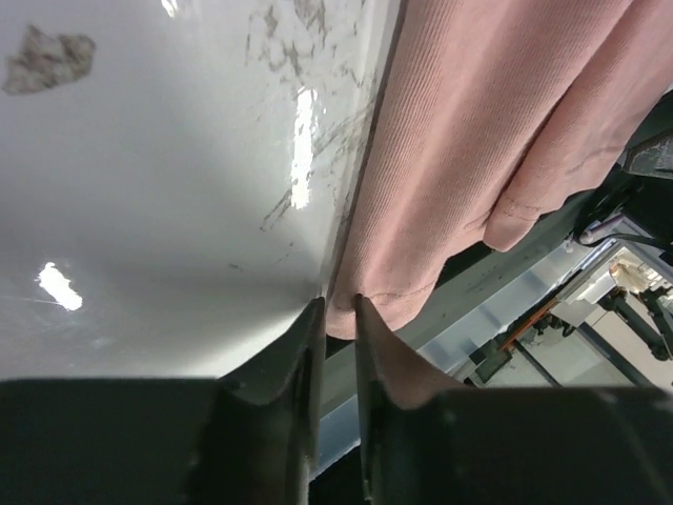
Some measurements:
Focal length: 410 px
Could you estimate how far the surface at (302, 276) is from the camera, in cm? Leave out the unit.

13.2

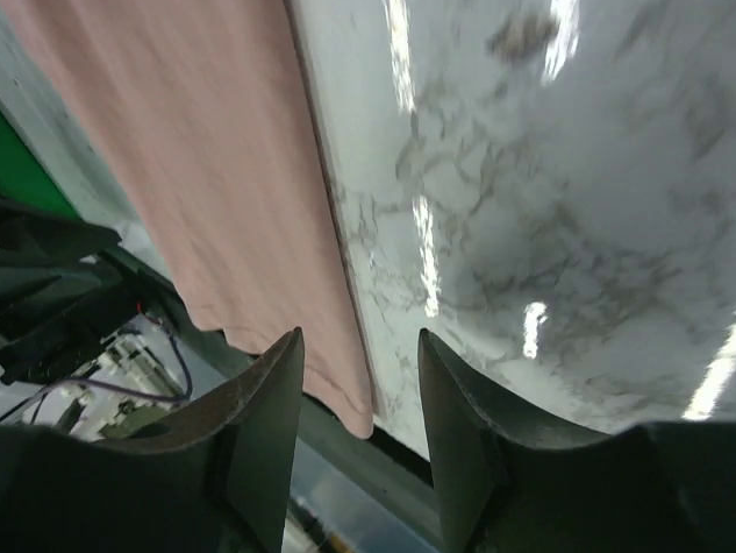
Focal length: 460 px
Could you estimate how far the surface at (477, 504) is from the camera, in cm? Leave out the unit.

7.4

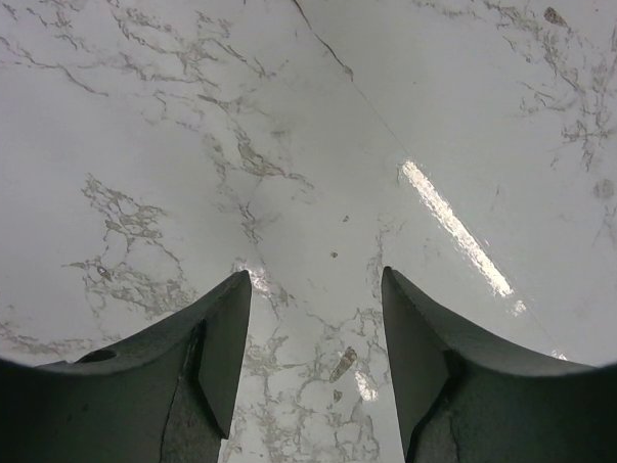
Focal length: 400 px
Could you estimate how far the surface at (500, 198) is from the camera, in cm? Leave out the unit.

23.8

